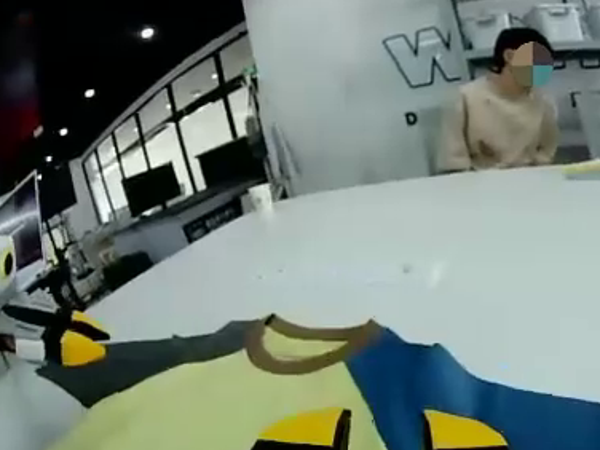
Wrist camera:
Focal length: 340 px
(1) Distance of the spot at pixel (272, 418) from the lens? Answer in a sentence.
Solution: From the viewpoint of this photo, the spot at pixel (272, 418) is 19.4 cm away.
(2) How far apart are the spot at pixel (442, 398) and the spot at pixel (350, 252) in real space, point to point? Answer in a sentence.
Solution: The spot at pixel (442, 398) and the spot at pixel (350, 252) are 22.4 cm apart.
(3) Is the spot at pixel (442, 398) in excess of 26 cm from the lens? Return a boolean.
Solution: False
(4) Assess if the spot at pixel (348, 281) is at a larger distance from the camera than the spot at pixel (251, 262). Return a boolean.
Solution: False
